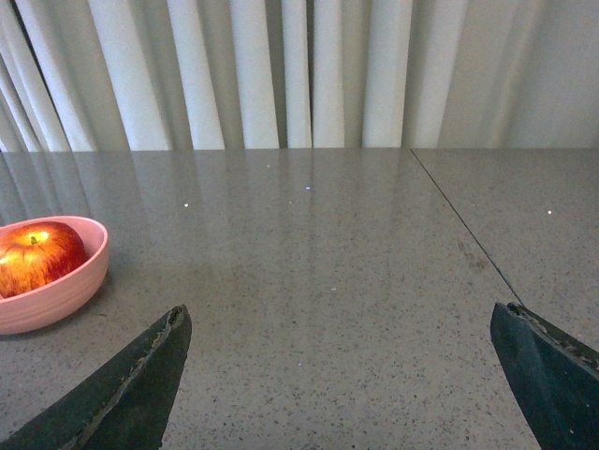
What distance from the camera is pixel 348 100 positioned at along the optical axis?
673mm

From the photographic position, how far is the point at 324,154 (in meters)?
0.675

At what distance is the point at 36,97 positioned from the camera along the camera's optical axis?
2.097 ft

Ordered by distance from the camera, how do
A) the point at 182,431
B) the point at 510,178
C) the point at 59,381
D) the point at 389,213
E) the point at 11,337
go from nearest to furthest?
the point at 182,431 → the point at 59,381 → the point at 11,337 → the point at 389,213 → the point at 510,178

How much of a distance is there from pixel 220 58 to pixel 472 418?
62.2 centimetres

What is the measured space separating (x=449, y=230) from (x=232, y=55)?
458 mm

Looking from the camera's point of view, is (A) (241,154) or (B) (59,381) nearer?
(B) (59,381)

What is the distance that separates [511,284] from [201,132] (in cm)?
55.4

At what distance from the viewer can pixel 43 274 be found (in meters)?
0.298

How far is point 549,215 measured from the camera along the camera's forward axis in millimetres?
466

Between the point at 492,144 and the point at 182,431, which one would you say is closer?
the point at 182,431

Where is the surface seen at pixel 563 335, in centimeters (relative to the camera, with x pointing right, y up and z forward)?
(5.8, -2.3, 8.1)

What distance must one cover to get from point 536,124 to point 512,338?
0.761 meters

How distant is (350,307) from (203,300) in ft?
0.431

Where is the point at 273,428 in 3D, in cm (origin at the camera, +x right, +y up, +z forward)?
(-1.6, -12.4, 23.0)

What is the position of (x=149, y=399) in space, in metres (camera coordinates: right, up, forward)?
(-0.031, -0.035, 0.077)

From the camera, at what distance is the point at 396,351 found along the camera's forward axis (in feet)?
0.920

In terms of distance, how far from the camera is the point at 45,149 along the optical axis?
70.8 centimetres

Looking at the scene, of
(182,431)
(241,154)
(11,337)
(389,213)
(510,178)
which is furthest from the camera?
(241,154)

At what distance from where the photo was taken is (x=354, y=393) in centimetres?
24.9

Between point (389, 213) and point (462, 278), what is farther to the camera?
point (389, 213)

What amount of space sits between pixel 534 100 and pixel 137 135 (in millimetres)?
734

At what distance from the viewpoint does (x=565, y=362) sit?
75 mm
